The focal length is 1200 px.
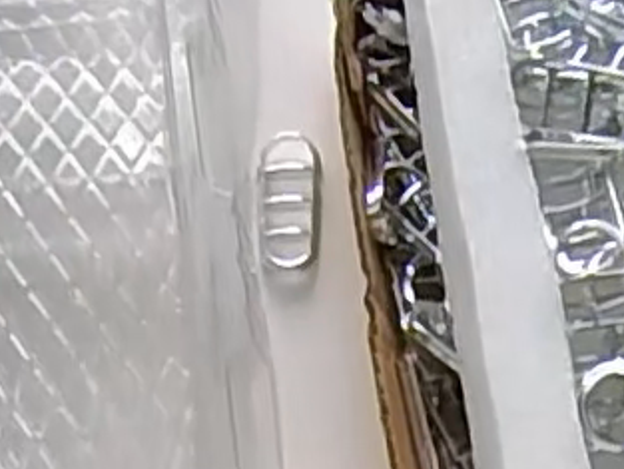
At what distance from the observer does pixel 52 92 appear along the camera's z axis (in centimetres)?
36.4

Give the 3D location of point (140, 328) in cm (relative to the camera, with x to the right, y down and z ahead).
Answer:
(-4.7, 2.5, 32.7)

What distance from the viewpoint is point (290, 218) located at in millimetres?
410

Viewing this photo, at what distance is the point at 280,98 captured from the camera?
431 millimetres

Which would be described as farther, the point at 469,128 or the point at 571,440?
the point at 469,128

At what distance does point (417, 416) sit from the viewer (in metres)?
0.35

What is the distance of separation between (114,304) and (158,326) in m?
0.01

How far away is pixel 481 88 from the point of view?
334mm

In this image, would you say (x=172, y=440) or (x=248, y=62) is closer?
(x=172, y=440)

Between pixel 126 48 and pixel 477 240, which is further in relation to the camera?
pixel 126 48

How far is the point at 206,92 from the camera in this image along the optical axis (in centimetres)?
34.0

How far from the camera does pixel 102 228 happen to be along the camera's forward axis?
33.9cm

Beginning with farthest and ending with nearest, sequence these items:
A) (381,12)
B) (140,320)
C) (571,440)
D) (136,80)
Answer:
1. (381,12)
2. (136,80)
3. (140,320)
4. (571,440)

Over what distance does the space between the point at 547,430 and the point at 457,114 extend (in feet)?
0.30

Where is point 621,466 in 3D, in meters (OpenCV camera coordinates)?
(0.077, 0.058, 0.295)

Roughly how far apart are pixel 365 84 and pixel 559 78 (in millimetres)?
81

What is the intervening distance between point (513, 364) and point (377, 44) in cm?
14.8

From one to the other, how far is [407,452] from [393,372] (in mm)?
24

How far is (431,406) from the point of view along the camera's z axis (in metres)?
0.35

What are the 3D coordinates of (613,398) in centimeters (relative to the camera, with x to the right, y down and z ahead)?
(7.6, 4.1, 30.2)

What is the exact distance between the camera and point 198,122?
33.4 cm

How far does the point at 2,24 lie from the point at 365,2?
0.12 m

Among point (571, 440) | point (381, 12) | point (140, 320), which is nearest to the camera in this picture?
point (571, 440)
